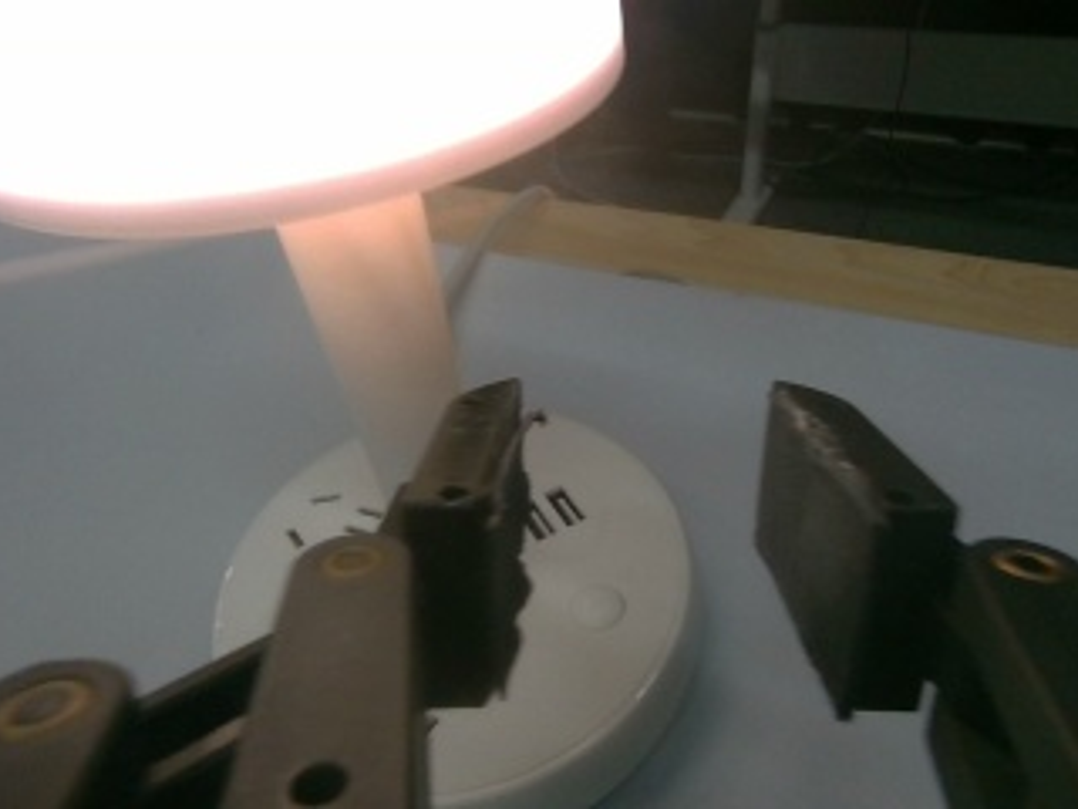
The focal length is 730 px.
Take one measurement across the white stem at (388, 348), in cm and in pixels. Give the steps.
Real span ≈ 2.1 cm
Edge pixels: (333, 361), (451, 334)
Span in the image = √((451 - 333)² + (361 - 334)²) = 121 px
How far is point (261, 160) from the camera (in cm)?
7.7
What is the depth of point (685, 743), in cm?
17.3
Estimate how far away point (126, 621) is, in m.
0.205
